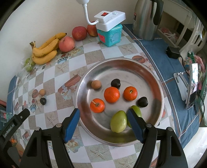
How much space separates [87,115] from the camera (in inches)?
7.86

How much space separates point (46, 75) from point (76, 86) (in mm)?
163

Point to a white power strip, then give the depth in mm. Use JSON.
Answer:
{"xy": [110, 28], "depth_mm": 194}

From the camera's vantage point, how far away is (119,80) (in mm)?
215

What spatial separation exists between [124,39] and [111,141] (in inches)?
15.01

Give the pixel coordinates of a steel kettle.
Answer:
(146, 19)

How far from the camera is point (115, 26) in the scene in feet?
0.678

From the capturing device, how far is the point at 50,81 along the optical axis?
26.0 cm

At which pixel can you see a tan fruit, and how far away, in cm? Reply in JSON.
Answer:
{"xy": [95, 84], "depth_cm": 21.5}

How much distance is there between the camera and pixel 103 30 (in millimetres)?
203

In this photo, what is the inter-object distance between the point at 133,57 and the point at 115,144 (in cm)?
27.7

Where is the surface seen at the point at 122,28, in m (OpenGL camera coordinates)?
(0.106, 0.330, -0.330)

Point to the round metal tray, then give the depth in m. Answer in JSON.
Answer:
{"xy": [153, 77], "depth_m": 0.192}

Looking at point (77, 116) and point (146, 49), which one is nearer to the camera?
point (77, 116)

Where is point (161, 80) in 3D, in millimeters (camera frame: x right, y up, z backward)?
(200, 30, -217)

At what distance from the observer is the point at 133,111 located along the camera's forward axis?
9.8cm

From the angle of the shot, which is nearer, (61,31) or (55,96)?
(55,96)

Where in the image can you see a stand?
(180,86)

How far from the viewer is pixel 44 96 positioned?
0.803ft

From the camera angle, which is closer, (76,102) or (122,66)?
(76,102)

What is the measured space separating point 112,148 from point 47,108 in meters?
0.251

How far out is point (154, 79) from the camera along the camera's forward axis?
0.189 metres
